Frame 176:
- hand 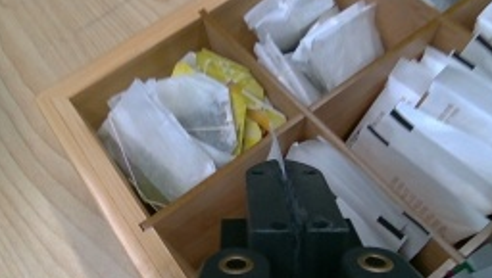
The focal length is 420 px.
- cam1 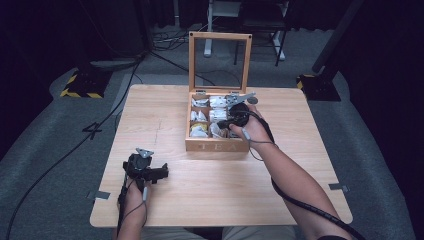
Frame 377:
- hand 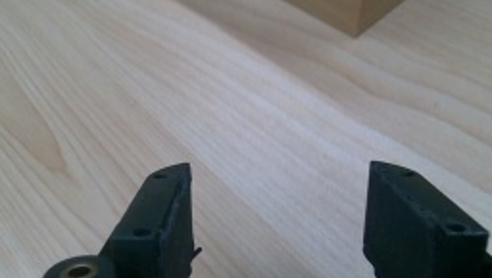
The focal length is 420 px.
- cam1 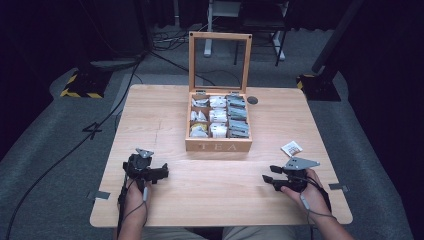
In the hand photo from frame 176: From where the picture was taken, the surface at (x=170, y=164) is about 16 cm away.
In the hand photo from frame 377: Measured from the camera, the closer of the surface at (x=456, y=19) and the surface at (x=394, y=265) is the surface at (x=394, y=265).
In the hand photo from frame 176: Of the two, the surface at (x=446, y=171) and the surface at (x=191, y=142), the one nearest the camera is the surface at (x=446, y=171).
